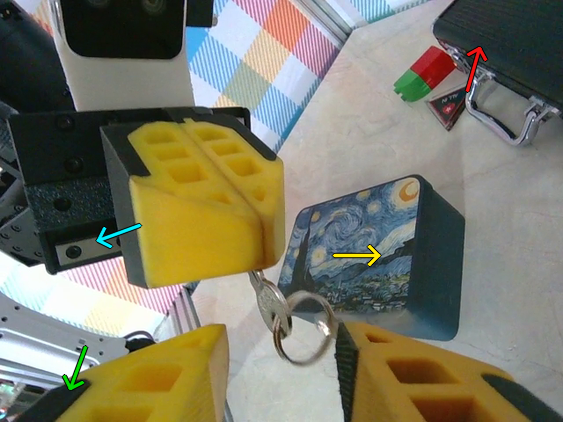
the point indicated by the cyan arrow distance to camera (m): 0.146
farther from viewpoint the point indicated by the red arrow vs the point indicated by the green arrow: point indicated by the red arrow
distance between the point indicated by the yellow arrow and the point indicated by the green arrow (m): 0.263
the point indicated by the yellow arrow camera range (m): 0.293
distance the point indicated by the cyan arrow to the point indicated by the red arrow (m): 0.375
